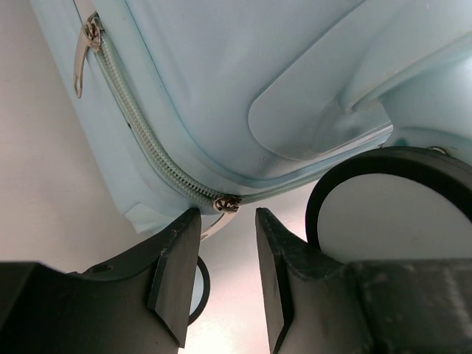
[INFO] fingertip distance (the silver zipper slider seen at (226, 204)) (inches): 0.2
